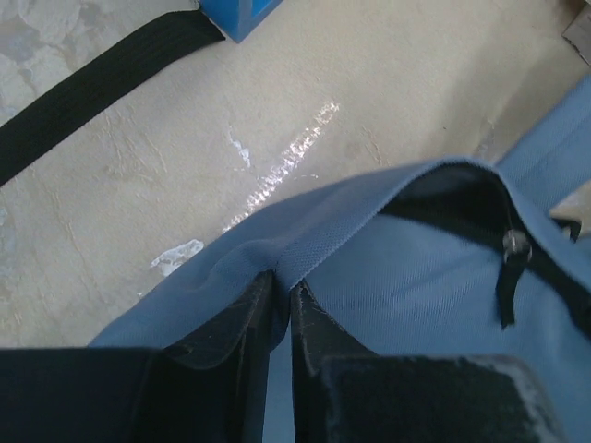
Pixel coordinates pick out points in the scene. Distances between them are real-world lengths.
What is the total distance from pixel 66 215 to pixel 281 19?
193mm

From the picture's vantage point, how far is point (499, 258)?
0.748 ft

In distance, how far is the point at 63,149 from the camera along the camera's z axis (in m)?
0.22

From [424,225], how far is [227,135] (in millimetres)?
139

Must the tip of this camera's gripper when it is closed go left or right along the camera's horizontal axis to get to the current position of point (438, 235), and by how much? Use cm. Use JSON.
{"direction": "right", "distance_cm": 9.0}

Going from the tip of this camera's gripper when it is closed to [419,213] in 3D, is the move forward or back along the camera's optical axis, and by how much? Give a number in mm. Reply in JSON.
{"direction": "forward", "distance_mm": 66}

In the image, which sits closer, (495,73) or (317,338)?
(317,338)

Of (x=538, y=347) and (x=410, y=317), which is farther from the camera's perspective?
(x=538, y=347)

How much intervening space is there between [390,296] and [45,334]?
203mm

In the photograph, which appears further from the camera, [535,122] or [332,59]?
[535,122]

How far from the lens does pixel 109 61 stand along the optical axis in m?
0.22

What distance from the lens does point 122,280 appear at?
8.62 inches

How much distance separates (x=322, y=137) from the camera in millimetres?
253

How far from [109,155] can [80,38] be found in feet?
0.26

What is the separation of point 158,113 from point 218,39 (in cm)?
6.5

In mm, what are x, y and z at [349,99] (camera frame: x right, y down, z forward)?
(35, -91, 260)

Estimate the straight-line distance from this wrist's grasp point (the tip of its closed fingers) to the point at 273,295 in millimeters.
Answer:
9

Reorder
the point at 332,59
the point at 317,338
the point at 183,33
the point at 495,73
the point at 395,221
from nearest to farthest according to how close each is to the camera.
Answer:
the point at 317,338 → the point at 395,221 → the point at 183,33 → the point at 332,59 → the point at 495,73

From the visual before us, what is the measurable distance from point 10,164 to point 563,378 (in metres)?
0.38

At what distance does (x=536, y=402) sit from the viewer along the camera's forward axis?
0.100 ft

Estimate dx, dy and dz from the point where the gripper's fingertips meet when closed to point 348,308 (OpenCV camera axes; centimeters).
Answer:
(3.5, 2.3, 5.6)

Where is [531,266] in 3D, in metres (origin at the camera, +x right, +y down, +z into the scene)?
(0.150, 0.027, 0.232)

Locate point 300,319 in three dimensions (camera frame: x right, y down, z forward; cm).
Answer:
(0.0, 2.5, 9.6)

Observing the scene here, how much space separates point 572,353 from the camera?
0.792 ft

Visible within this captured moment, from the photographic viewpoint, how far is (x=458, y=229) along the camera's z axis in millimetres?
218

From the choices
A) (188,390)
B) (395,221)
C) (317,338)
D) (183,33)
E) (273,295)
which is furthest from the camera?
(183,33)

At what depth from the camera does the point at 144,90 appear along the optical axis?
0.23 meters
